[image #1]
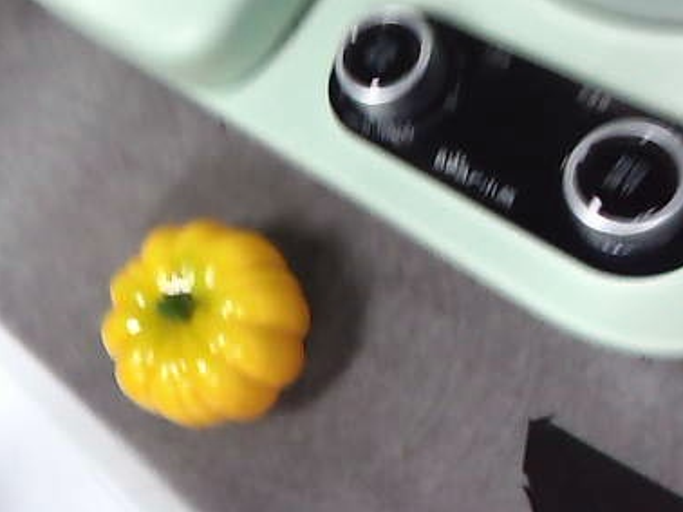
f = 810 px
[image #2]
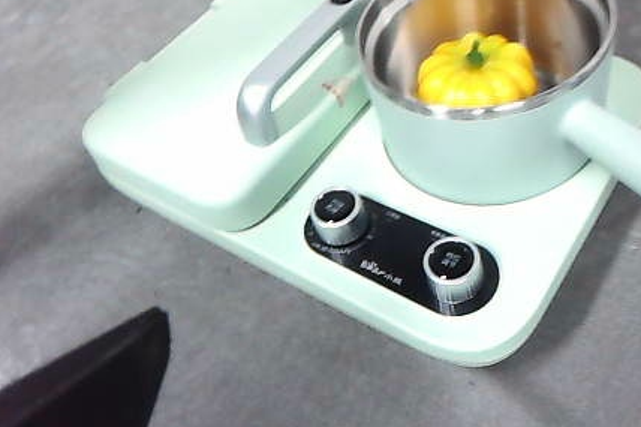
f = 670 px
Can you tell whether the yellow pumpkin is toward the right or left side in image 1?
Left

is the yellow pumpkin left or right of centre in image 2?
Right

